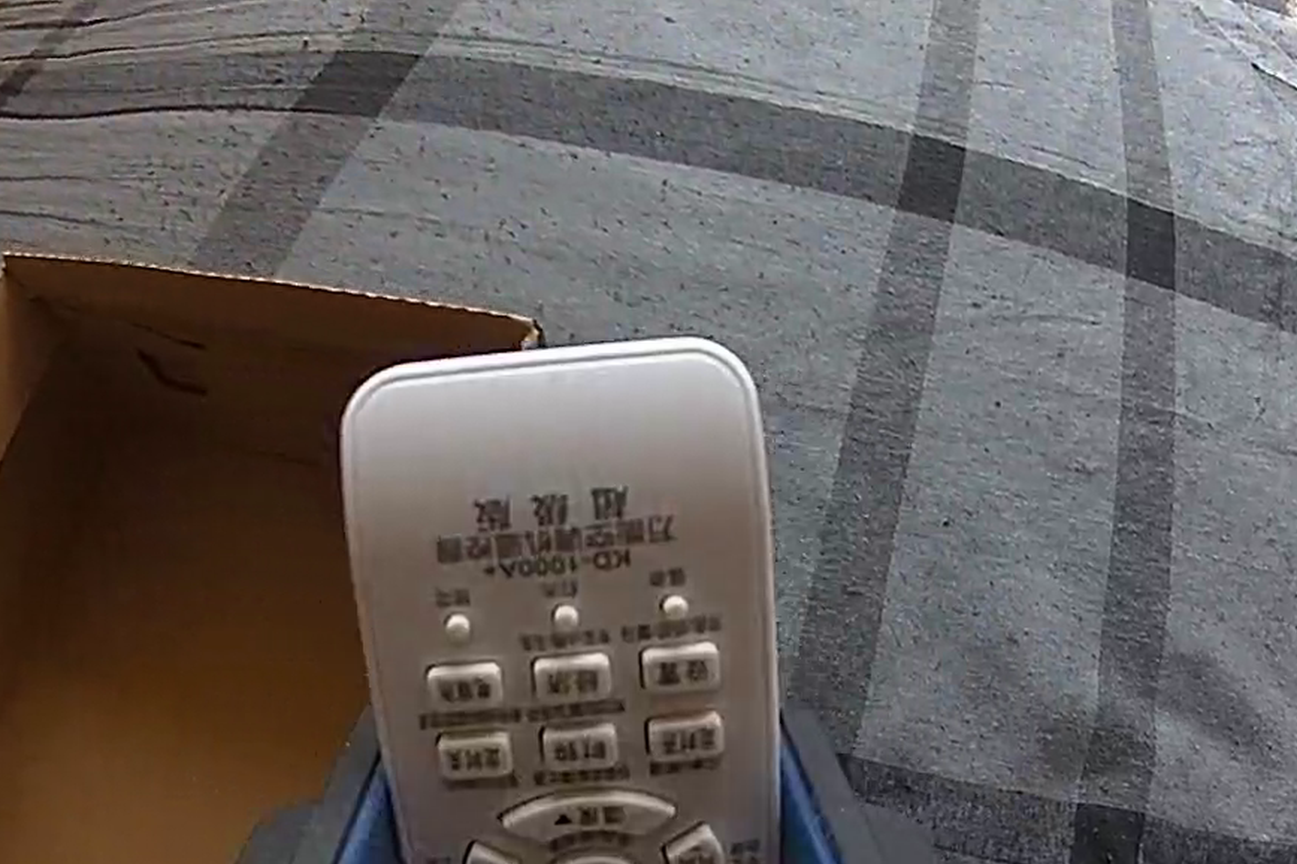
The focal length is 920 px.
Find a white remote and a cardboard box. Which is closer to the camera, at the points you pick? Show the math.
White remote: pixel (562, 525), depth ≈ 9.7 cm
Cardboard box: pixel (88, 619), depth ≈ 34.1 cm
Comparison: 9.7 < 34.1
Closer: white remote
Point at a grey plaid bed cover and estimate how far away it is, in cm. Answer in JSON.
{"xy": [977, 100], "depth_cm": 42.3}
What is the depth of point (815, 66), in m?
0.440
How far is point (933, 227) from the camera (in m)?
0.391
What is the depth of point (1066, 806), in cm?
28.1
